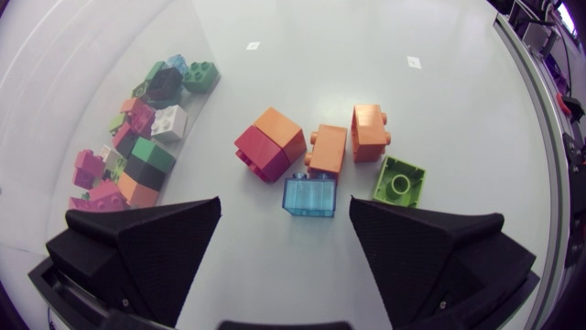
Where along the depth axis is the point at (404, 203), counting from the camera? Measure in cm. 12.1 cm
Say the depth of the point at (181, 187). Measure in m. 0.176 m
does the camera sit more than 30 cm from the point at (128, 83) no
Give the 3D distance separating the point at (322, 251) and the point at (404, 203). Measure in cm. 6.5 cm
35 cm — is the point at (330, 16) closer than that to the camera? yes
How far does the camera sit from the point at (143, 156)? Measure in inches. 5.7 in
